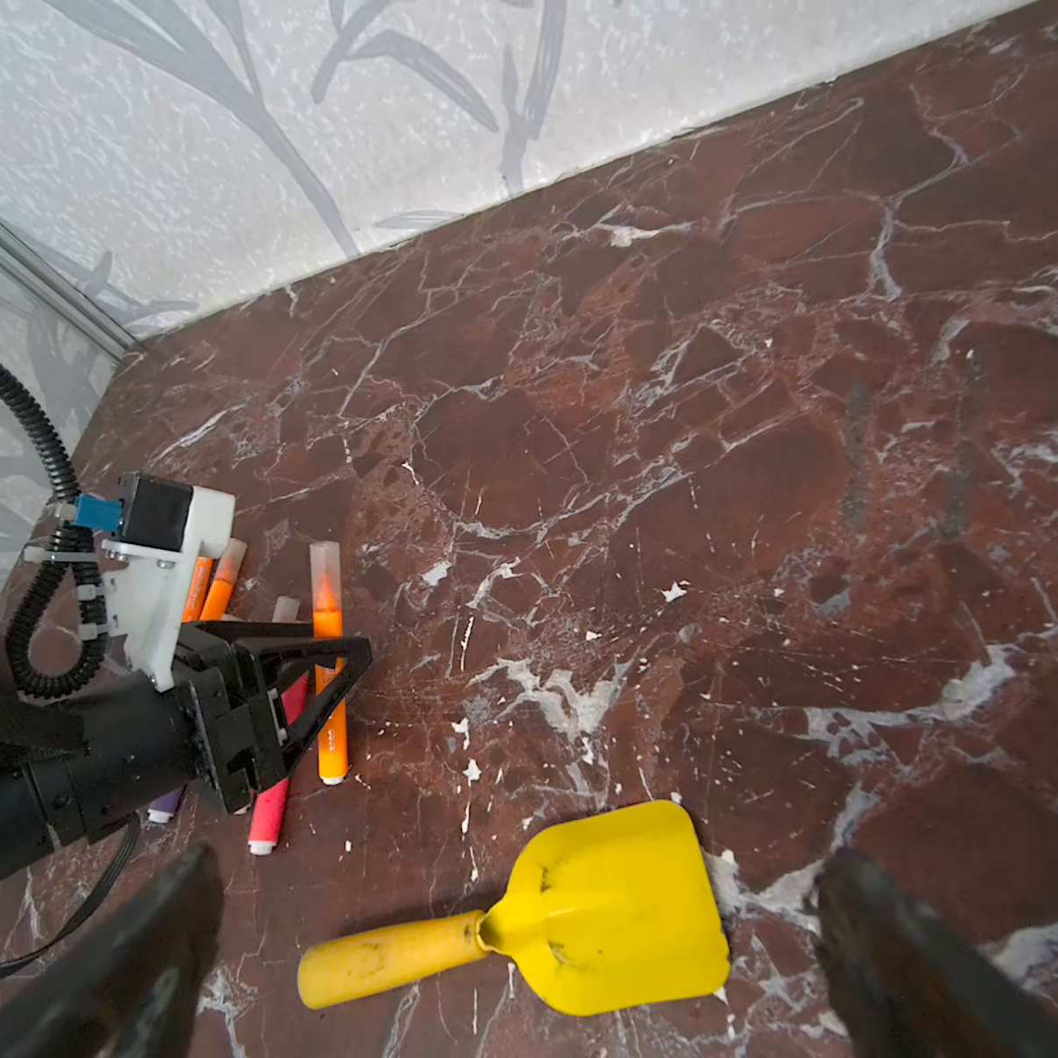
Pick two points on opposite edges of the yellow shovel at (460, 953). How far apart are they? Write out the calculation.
Physical span ≈ 19.8 cm
Opposite edges: (300, 995), (712, 889)
Span in pixels = sqrt((712 - 300)^2 + (995 - 889)^2) = 425 px
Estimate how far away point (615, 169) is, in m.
0.52
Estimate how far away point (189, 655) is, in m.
0.28
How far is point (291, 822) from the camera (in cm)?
35.6
